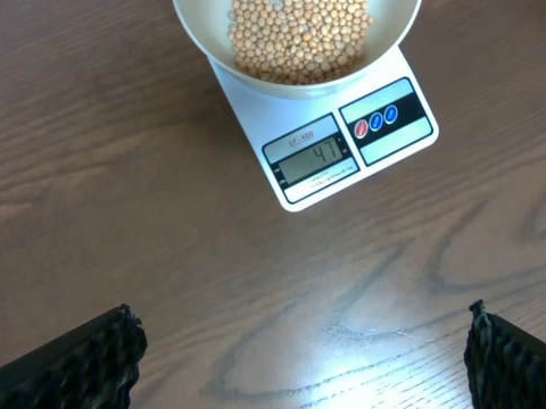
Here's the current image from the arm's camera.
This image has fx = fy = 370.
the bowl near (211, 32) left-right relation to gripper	left
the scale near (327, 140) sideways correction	right by 0.015 m
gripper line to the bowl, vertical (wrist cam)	up by 0.067 m
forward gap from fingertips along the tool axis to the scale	0.235 m
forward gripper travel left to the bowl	0.234 m
